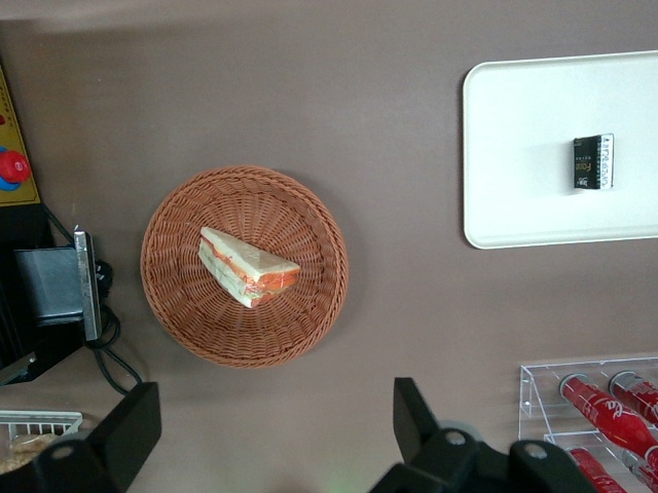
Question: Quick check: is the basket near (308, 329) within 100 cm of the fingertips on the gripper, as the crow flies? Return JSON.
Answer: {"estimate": true}

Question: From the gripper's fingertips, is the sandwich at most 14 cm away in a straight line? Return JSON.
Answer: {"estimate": false}

